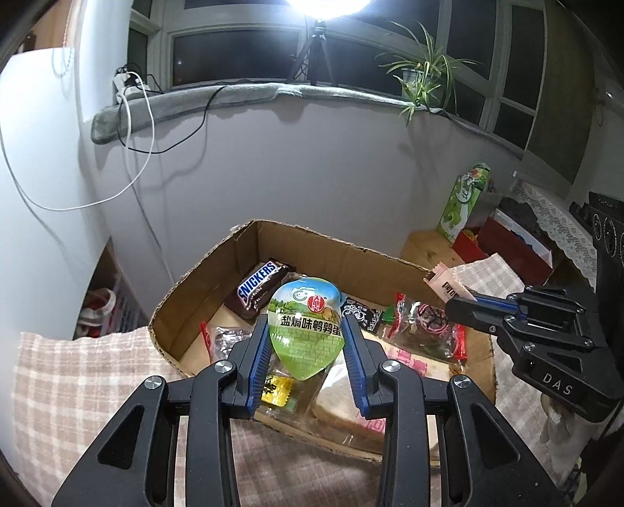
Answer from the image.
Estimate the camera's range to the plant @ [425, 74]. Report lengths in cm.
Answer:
40.4 centimetres
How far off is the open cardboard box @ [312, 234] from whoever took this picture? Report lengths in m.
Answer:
0.239 metres
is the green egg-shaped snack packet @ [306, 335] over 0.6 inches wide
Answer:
yep
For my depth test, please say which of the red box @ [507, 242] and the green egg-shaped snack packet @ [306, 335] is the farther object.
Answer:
the red box
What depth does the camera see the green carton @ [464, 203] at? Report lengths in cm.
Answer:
70.2 centimetres
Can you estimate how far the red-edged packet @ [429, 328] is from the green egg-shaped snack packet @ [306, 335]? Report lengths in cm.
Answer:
14.1 centimetres
